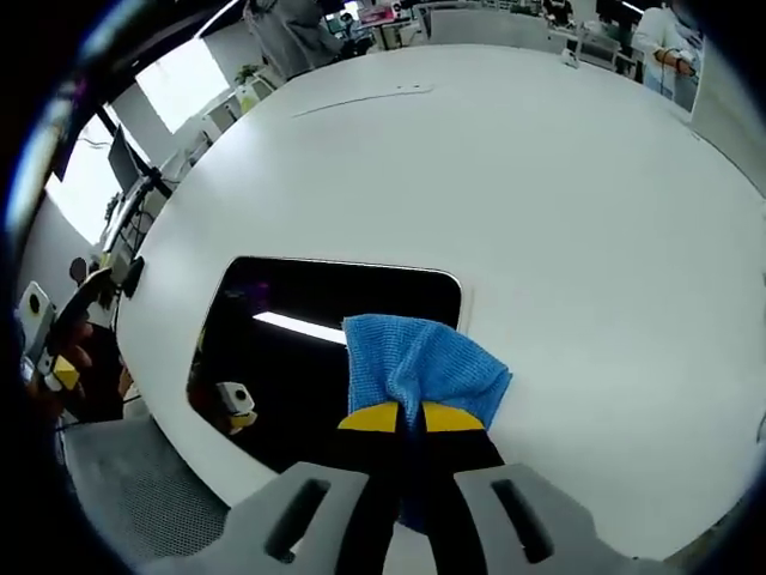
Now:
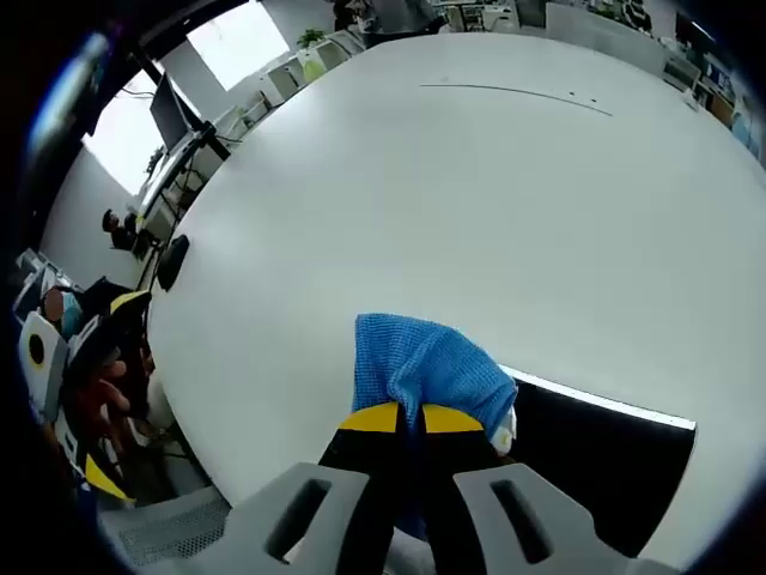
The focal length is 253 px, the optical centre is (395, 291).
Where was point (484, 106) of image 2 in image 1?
[321, 118]
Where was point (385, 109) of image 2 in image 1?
[263, 139]
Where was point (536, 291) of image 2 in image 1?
[298, 215]
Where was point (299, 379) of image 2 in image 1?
[191, 302]
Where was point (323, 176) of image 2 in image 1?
[219, 194]
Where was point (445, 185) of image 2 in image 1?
[272, 178]
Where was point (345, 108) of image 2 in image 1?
[243, 144]
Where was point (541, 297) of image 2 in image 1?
[300, 216]
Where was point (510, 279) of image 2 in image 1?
[286, 214]
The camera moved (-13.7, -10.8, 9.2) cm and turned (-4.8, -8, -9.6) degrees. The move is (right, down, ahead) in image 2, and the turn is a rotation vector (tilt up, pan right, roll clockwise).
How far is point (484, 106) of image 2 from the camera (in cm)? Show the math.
Same point in image 1: (321, 118)
Lens distortion: too large to triangulate
Estimated depth ≈ 23.7 cm
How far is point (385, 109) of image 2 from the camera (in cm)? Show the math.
Same point in image 1: (263, 139)
Lens distortion: too large to triangulate
Estimated depth ≈ 29.0 cm
